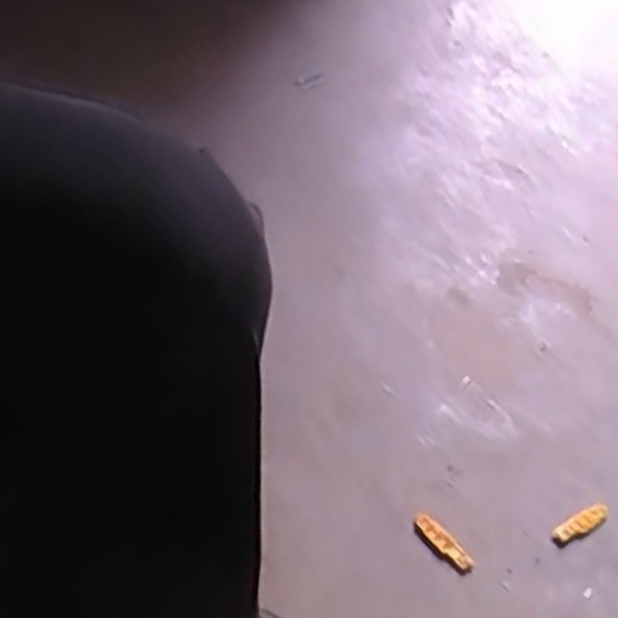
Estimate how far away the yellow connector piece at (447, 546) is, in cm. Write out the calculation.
Edge pixels: (415, 515), (471, 570)
Actual size ≈ 6.8 cm
Size in the image = √((471 − 415)² + (570 − 515)²) = 78 px
Focal length ≈ 920 px
Distance from the camera = focal length × actual size ÷ size in the image = 920 × 6.8 ÷ 78 = 80.2 cm
